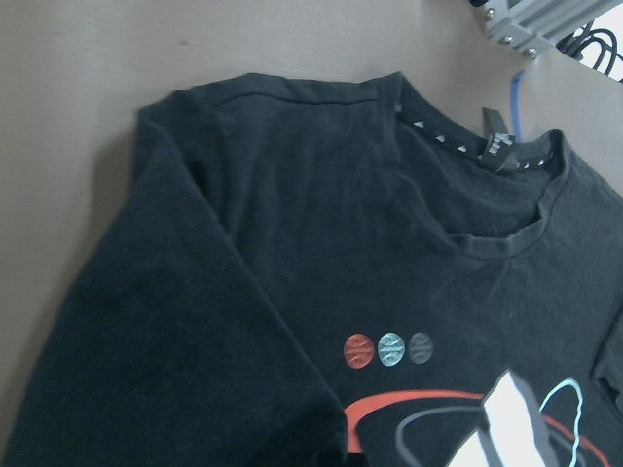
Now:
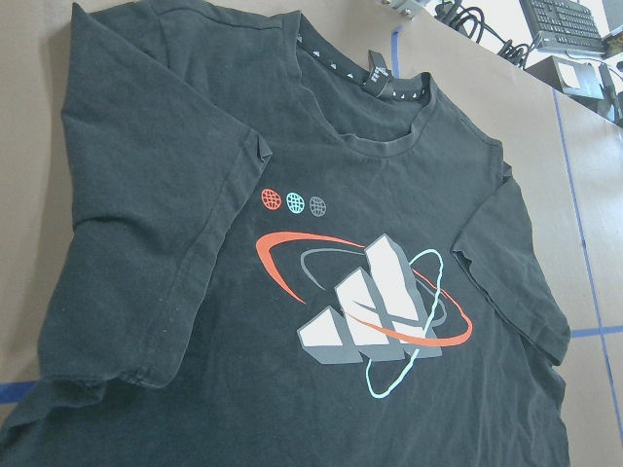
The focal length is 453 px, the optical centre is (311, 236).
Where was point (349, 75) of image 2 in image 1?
[461, 148]
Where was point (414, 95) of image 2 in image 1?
[540, 162]
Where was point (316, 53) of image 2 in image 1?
[419, 125]
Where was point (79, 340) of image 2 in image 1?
out of view
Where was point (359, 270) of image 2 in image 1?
[475, 434]
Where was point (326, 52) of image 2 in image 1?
[432, 120]
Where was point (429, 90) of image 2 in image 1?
[562, 155]
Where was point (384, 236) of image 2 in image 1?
[506, 374]
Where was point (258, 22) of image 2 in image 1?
[346, 95]
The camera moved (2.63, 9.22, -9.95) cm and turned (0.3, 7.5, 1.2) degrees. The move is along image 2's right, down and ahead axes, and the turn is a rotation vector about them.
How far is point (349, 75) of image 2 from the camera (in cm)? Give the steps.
Same point in image 1: (461, 148)
Lens distortion: small
Without the rotation = (461, 148) rotated by (-0.3, -7.5, -1.2) degrees = (396, 151)
Parallax in y = 151 - 75 = 76 px
Pixels from centre = 151 - 236 = -85 px
Depth = (focal length * move down - pixels from centre * move ahead) / parallax = (453 * 9.22 - (-85) * (-9.95)) / 76 = (4176.66 - 845.75) / 76 = 3330.91 / 76 = 43.8 cm
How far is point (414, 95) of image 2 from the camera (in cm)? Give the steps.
Same point in image 1: (540, 162)
Lens distortion: small
Without the rotation = (540, 162) rotated by (-0.3, -7.5, -1.2) degrees = (468, 164)
Parallax in y = 164 - 95 = 69 px
Pixels from centre = 164 - 236 = -72 px
Depth = (focal length * move down - pixels from centre * move ahead) / parallax = (453 * 9.22 - (-72) * (-9.95)) / 69 = (4176.66 - 716.4) / 69 = 3460.26 / 69 = 50.1 cm
